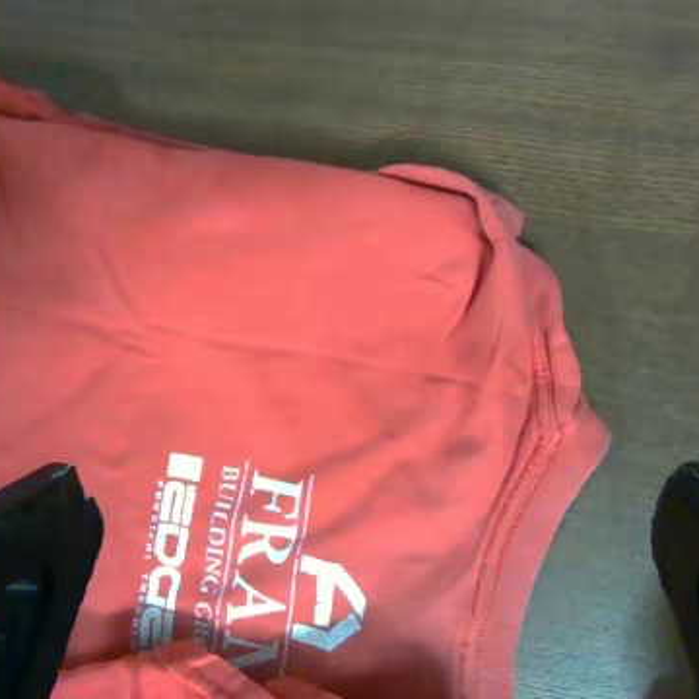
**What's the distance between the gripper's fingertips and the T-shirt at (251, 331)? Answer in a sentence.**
The fingertips are 195 millimeters from the T-shirt at (251, 331).

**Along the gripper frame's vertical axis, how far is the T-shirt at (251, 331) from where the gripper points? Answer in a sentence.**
The gripper's vertical error to the T-shirt at (251, 331), expressed in its own frame, is 38 millimeters down.

